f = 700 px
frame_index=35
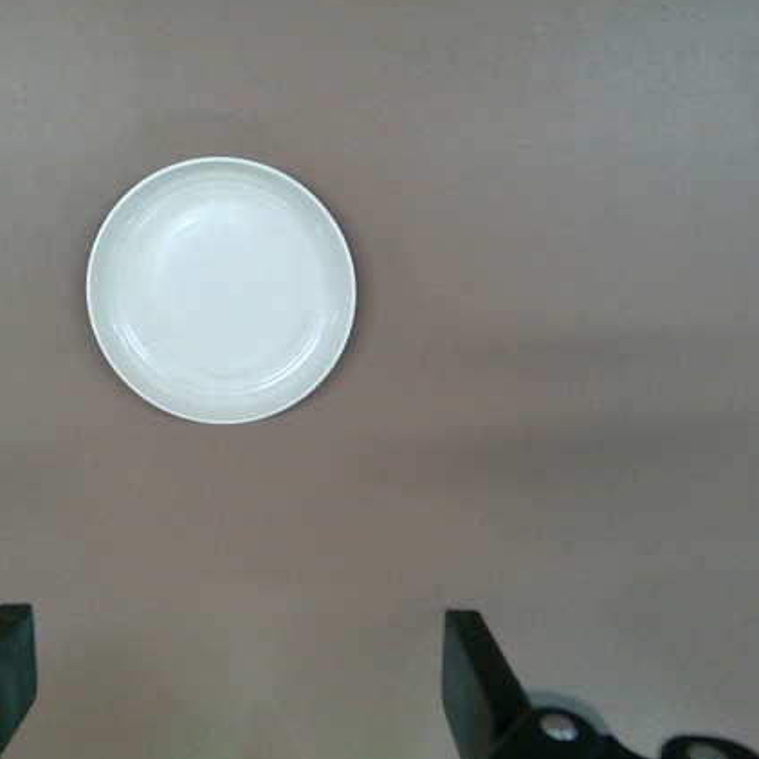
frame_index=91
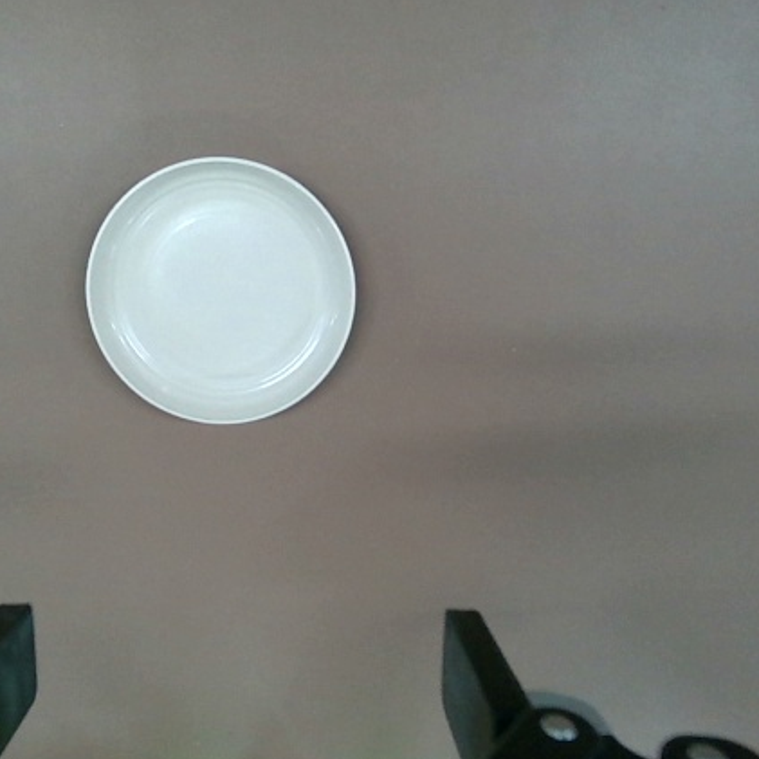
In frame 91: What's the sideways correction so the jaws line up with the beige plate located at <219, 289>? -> 4.1 centimetres to the left
